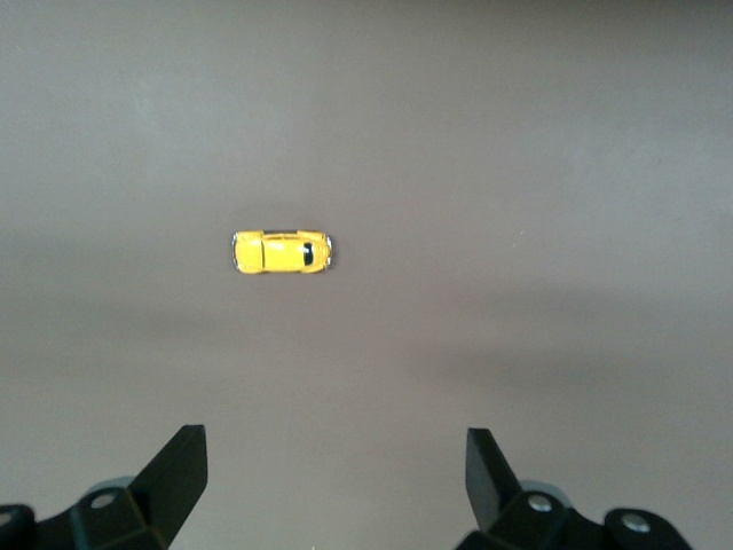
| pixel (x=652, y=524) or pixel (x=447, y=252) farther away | Pixel (x=447, y=252) |
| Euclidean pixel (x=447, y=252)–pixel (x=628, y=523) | 416 mm |
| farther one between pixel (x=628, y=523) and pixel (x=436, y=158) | Pixel (x=436, y=158) |
